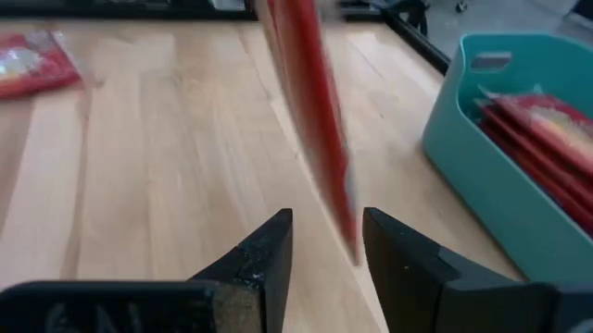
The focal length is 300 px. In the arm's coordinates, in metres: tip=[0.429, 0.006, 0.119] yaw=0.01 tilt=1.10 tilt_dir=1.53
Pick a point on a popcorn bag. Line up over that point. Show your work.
Popcorn bag: at (38, 68)
Spot straight below the gripper: (292, 319)
Offset right in the picture ≈ -0.269 m
Offset up in the picture ≈ 0.219 m
Picture right, in the arm's axes = (cos(yaw), sin(yaw)) = (cos(0.01), sin(0.01)) = (1.000, 0.010)
Picture up, in the arm's axes = (-sin(yaw), cos(yaw)) = (-0.010, 1.000)
Move = offset right × picture right + offset up × picture up = -0.269 × (1.000, 0.010) + 0.219 × (-0.010, 1.000) = (-0.271, 0.216) m
New position = tip + move = (0.429, 0.006) + (-0.271, 0.216) = (0.158, 0.222) m
Length of the move = √((-0.271)² + 0.216²) = 0.347 m
Lined up before the move (within 0.02 m)? 0.347 ≥ 0.02, so no
